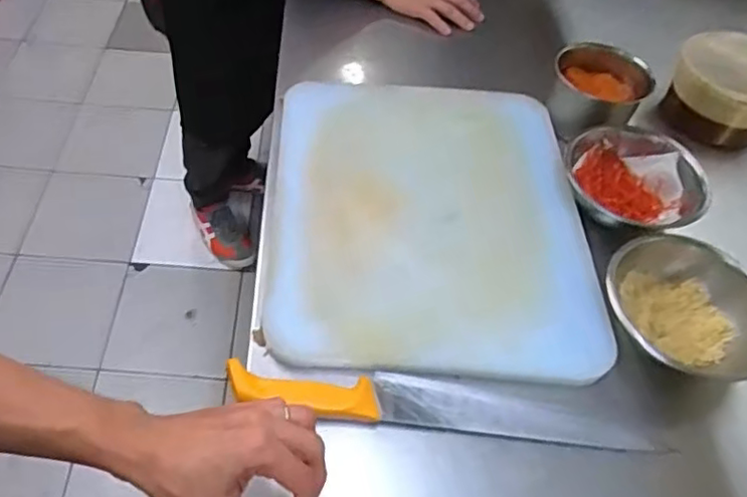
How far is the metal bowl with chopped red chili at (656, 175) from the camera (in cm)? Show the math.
Edge pixels: (567, 178), (706, 178)
Physical size parallel to the image plane: about 16.0 cm
Size in pixels = 706 - 567 = 139 px
Focal length: about 630 px
Depth = focal length * physical size / size in pixels = 630 * 16.0 / 139 = 72.5 cm
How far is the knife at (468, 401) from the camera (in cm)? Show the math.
Edge pixels: (230, 384), (636, 431)
Physical size parallel to the image plane: about 37.5 cm
Size in pixels = sqrt((636 - 230)^2 + (431 - 384)^2) = 409 px
Depth = focal length * physical size / size in pixels = 630 * 37.5 / 409 = 57.8 cm
